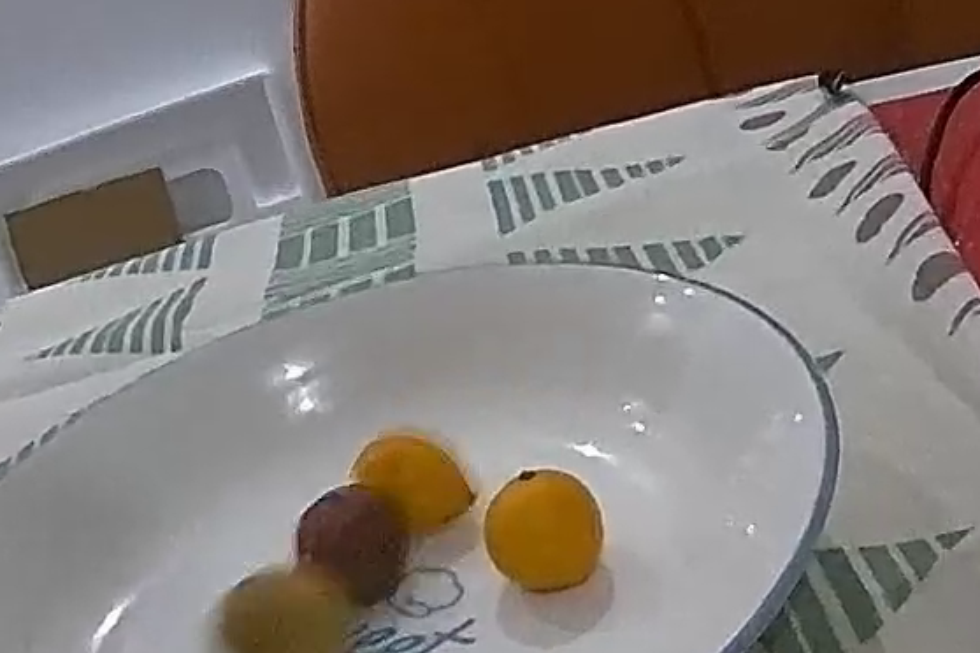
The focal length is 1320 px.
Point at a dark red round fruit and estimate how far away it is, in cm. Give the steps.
Position in the image: (352, 529)
Opposite edges: (312, 504), (403, 575)
Span in pixels = √((403 − 312)² + (575 − 504)²) = 115 px
Real span ≈ 2.6 cm
Depth = focal length × real span / span in pixels = 1320 × 2.6 / 115 = 29.8 cm
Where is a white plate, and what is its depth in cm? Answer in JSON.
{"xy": [58, 624], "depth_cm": 30.2}
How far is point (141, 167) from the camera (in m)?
1.762
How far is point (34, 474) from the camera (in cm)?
32.8
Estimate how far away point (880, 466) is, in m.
0.273
